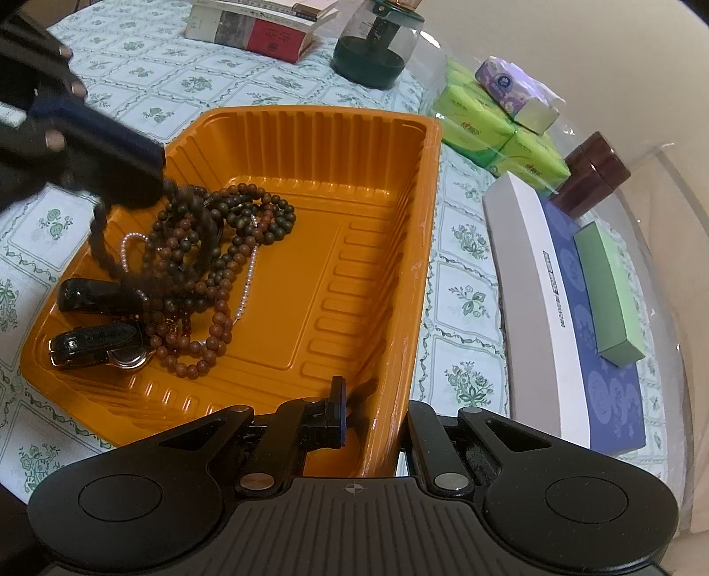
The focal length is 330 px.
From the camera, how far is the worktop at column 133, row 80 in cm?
28.1 cm
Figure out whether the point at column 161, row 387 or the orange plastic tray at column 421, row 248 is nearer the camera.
the orange plastic tray at column 421, row 248
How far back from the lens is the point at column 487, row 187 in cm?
43.9 cm
